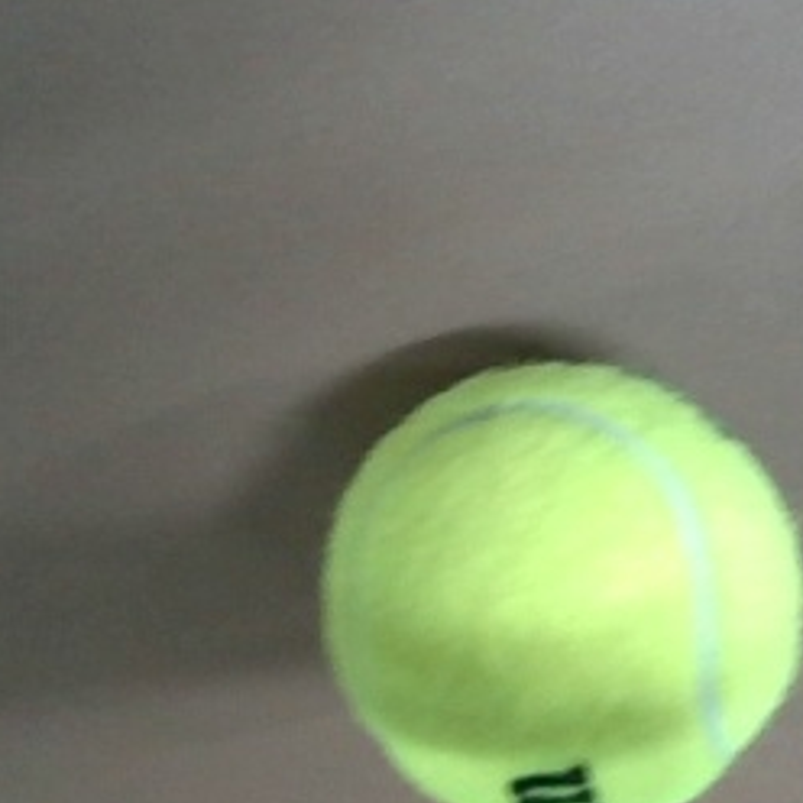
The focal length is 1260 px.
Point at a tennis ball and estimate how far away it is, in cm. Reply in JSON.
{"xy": [561, 568], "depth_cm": 15.6}
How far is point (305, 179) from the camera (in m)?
0.182
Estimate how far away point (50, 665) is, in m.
0.218
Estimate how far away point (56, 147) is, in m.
0.176
